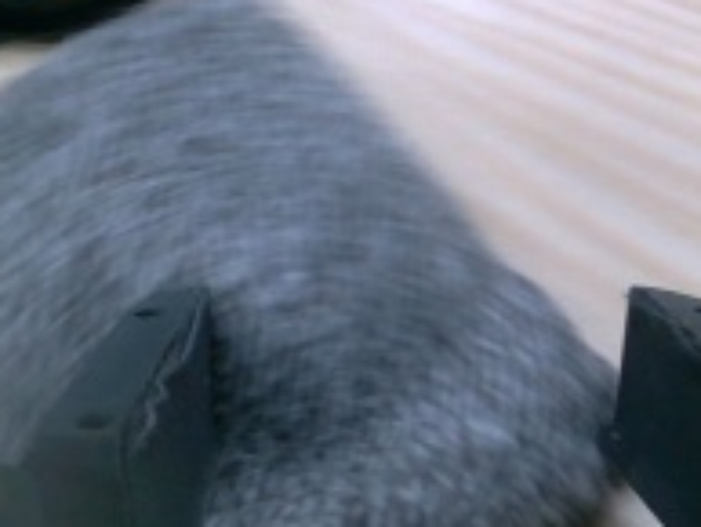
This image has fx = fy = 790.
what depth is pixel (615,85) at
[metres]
About 0.158 m.

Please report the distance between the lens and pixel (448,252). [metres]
About 0.107 m.

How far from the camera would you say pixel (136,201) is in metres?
About 0.114 m.

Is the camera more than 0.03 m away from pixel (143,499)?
Yes.

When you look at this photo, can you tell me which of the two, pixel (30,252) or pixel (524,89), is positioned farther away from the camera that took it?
Pixel (524,89).

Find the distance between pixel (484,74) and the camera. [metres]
About 0.162 m.

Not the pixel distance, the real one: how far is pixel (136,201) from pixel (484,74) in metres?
About 0.081 m.

